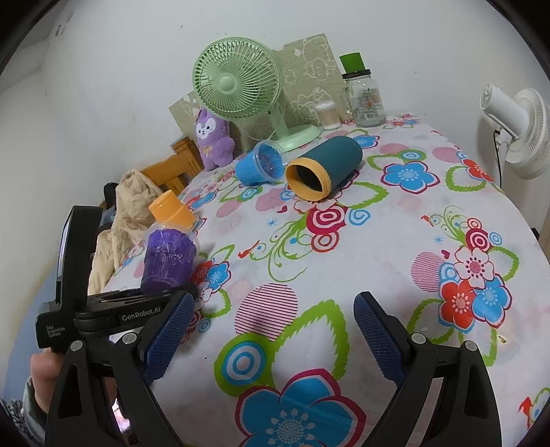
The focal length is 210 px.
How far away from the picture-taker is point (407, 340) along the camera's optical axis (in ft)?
0.212

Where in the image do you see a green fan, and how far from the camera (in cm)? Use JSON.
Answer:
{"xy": [237, 83], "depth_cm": 35.9}

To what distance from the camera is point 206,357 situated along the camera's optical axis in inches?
6.23

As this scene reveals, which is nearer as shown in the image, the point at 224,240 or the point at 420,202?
the point at 420,202

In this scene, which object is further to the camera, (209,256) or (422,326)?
(209,256)

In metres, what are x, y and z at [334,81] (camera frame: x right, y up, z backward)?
(0.175, 0.442, -0.474)

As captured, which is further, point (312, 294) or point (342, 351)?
point (312, 294)

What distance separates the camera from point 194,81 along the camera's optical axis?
15.32 inches

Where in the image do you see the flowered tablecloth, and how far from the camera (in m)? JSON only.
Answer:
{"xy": [378, 248], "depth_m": 0.174}

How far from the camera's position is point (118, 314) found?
11.1cm

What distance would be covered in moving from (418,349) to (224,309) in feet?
0.572

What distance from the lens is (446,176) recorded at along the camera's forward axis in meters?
0.197

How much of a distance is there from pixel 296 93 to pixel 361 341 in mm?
642

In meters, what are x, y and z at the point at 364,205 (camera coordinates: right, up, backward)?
(0.104, 0.034, -0.225)

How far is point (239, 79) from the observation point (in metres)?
0.353

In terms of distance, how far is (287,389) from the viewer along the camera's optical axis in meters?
0.115

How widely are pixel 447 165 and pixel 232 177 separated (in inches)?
17.71

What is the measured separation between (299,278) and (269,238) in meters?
0.079

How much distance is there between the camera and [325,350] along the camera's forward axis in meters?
0.128
